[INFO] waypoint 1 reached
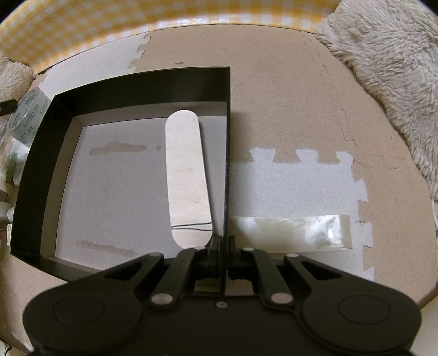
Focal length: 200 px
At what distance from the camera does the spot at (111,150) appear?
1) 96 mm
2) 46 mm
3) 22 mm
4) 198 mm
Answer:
4)
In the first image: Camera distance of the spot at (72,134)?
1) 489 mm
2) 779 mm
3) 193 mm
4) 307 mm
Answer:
3)
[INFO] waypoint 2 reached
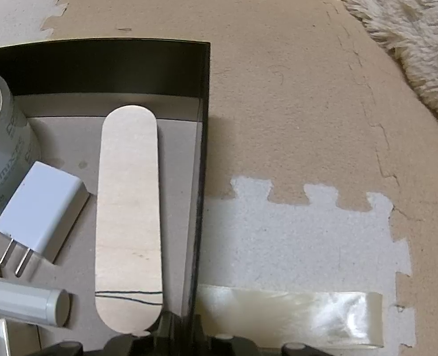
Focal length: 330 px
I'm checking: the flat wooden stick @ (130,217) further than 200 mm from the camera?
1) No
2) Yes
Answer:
1)
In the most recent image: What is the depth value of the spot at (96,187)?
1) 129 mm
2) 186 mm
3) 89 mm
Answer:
2)
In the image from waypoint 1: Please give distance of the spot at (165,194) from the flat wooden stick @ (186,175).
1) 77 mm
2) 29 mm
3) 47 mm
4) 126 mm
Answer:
2)
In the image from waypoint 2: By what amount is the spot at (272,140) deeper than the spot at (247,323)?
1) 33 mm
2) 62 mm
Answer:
2)
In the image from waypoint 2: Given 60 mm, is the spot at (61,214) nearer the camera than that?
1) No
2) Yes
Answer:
1)
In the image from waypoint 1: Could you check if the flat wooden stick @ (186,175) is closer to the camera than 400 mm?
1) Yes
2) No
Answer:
1)
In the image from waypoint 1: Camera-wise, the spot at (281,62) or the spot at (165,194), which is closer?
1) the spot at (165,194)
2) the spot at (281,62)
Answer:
1)
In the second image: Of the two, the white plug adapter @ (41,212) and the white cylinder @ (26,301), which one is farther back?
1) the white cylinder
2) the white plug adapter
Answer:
2)
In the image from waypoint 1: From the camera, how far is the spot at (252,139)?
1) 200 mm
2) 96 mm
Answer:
1)
